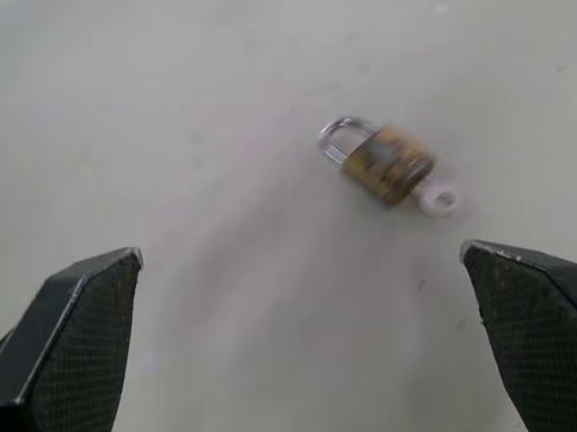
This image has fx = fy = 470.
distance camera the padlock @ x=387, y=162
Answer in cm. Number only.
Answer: 13.6
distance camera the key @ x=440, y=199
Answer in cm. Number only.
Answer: 13.7
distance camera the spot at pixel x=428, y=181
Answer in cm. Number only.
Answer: 14.1
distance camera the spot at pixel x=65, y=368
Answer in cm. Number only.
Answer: 6.1
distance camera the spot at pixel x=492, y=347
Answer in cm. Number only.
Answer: 9.2
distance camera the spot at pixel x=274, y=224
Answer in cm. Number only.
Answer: 14.4
